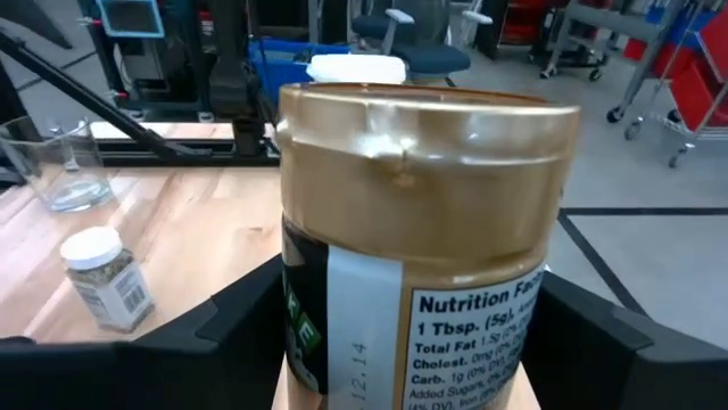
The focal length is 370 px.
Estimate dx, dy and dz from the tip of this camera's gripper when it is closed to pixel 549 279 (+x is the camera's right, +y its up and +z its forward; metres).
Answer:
(0.033, 0.002, -0.022)

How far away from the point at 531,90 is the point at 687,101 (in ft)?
4.28

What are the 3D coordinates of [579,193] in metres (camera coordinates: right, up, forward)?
(1.259, 0.090, 2.155)

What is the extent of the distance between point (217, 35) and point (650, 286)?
1.88 metres

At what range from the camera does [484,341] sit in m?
0.07

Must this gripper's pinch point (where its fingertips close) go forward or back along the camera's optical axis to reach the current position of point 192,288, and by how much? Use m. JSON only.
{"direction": "forward", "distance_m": 0.330}

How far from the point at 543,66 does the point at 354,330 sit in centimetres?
495.1

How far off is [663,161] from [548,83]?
5.234 feet

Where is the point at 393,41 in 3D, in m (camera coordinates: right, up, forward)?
(0.198, 1.207, 2.659)

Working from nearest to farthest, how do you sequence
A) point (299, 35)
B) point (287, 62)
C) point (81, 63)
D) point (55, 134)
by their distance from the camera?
point (55, 134) < point (287, 62) < point (299, 35) < point (81, 63)

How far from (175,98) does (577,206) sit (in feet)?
8.83

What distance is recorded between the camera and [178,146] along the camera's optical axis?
657mm

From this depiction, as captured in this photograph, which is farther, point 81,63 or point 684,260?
point 81,63

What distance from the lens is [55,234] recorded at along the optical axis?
50.2 centimetres

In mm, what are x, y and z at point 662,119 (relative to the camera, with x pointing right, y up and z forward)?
(2255, 678, 2770)

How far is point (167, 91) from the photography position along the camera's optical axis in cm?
256.1

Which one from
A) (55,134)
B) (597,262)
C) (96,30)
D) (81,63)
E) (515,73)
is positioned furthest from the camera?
(515,73)

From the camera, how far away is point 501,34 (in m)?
4.17

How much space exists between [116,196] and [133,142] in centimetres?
15.2

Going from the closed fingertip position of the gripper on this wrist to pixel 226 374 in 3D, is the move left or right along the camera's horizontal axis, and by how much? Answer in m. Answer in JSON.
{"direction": "left", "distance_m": 0.033}

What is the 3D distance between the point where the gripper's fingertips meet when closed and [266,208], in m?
0.49

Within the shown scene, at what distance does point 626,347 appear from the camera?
0.06 m

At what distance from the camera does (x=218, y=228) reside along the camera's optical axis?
52.9 cm

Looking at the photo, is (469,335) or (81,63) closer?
(469,335)

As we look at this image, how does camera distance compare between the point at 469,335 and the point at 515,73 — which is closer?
the point at 469,335

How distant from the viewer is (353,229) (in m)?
0.06

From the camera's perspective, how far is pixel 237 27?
53.7 centimetres
